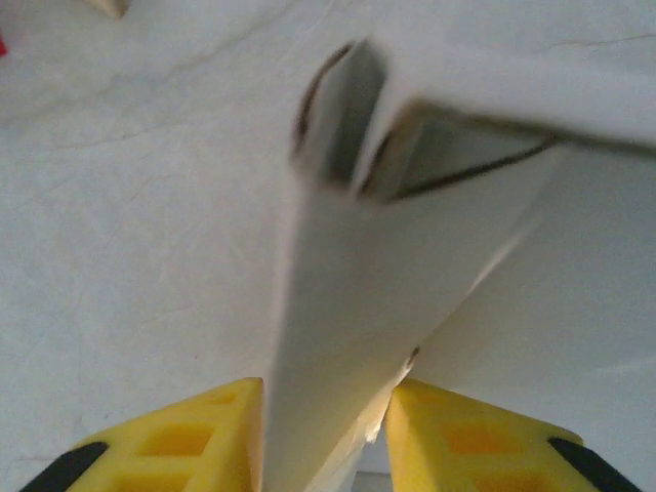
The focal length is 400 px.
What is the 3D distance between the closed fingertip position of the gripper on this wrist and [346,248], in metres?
0.047

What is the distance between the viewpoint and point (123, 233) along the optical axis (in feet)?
0.409

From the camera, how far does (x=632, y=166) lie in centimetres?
12.6

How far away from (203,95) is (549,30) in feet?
0.371

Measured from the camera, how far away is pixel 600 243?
0.127m

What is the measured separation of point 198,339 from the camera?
12.7cm

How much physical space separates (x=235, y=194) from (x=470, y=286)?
79 mm

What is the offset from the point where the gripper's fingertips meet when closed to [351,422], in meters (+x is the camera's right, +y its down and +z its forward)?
(0.008, 0.020, 0.034)

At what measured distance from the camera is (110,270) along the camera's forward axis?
0.409 ft

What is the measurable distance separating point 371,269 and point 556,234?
0.060m

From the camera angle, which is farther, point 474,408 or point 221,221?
point 221,221

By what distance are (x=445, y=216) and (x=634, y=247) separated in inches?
2.49

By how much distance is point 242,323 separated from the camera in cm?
12.7

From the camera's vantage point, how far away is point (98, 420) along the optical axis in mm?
126

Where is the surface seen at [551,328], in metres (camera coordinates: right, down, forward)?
(0.074, 0.026, 0.129)

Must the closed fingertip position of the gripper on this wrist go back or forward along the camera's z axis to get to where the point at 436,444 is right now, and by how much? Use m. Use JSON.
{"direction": "back", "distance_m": 0.030}

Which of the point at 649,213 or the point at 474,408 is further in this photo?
the point at 649,213

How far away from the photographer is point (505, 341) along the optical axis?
12.8 centimetres

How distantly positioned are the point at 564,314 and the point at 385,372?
0.199 ft

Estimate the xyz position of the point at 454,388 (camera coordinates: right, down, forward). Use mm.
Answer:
(43, 46, 129)

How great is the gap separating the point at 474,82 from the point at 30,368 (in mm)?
165

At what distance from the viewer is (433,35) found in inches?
5.00

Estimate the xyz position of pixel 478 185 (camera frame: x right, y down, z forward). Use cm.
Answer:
(4.8, -1.9, 12.5)

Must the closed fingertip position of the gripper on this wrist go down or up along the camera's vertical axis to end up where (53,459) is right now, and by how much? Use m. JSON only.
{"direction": "down", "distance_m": 0.032}
